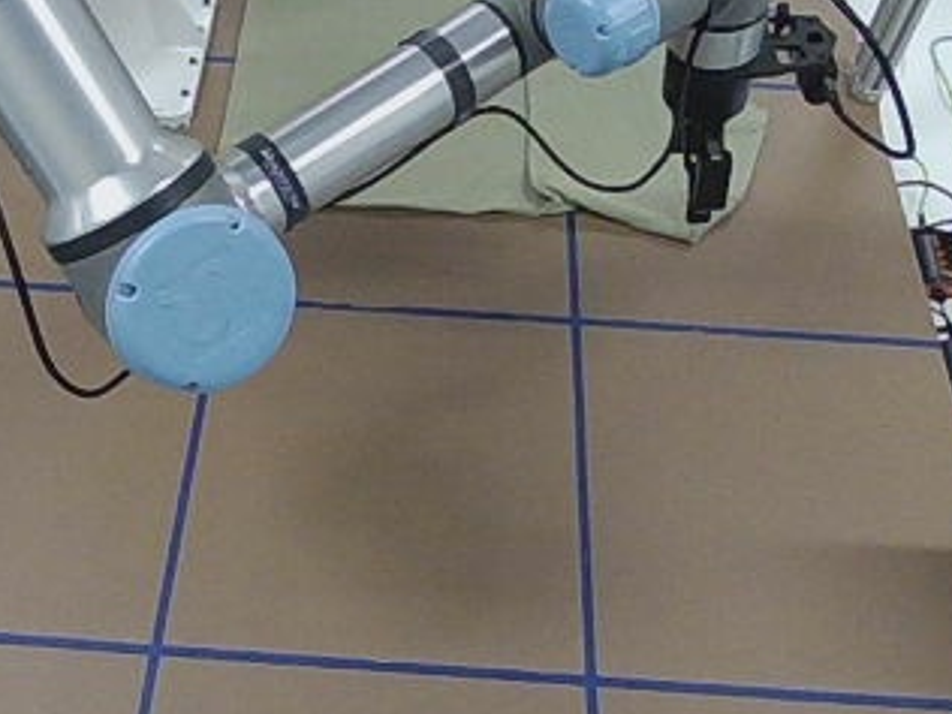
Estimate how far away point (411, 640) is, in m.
1.03
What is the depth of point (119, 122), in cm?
64.5
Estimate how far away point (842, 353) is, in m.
1.22
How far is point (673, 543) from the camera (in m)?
1.09
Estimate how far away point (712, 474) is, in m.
1.13
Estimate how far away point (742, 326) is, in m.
1.24
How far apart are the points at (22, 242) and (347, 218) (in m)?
0.38
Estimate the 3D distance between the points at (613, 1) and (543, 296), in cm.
52.1
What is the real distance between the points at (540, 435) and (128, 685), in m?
0.47
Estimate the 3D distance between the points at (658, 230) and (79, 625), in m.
0.78
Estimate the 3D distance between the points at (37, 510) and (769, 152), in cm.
96.5
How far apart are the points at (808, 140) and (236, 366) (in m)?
1.00
